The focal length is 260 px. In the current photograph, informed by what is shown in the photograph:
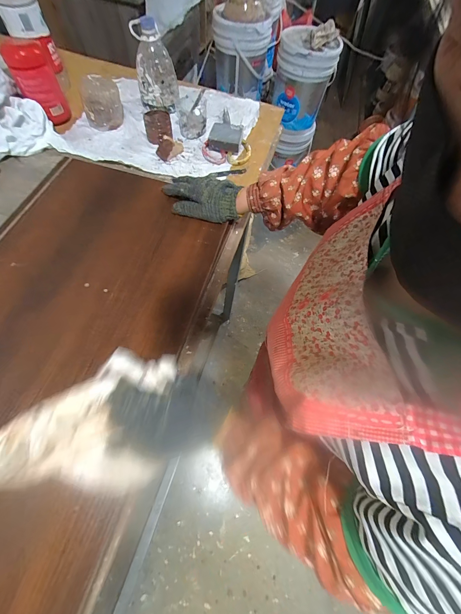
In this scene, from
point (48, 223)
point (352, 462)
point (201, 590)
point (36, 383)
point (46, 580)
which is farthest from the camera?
point (201, 590)

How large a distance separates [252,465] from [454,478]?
0.657 ft

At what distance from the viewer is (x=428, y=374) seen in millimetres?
166

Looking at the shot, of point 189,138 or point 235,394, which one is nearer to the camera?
point 189,138

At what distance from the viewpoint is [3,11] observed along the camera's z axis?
63.8 cm

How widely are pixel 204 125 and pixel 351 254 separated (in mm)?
582

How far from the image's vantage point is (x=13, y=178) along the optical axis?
1.815 feet

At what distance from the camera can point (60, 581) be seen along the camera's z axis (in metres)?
0.259

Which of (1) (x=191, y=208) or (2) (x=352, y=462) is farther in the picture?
(1) (x=191, y=208)

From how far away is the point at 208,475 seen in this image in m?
1.032

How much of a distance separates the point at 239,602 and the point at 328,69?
219.1 centimetres

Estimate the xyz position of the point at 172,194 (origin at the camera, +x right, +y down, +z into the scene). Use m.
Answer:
(-0.108, -0.209, 0.478)

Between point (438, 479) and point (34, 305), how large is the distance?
1.628 feet

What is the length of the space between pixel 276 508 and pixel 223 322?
1008 mm

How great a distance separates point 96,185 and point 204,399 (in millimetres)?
943

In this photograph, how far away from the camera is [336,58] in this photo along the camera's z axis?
1186 mm

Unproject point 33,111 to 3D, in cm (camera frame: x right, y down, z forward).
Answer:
(-43.8, -43.7, 57.4)

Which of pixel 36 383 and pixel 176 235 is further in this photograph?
pixel 176 235

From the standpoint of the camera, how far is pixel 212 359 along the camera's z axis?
1245mm

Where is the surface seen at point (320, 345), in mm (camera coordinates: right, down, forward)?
(84, 36, 239)

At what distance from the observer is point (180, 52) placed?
4.131 ft

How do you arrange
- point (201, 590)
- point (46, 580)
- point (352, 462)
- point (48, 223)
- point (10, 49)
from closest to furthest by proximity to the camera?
point (352, 462) → point (46, 580) → point (48, 223) → point (10, 49) → point (201, 590)

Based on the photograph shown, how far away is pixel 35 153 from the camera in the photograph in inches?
23.35
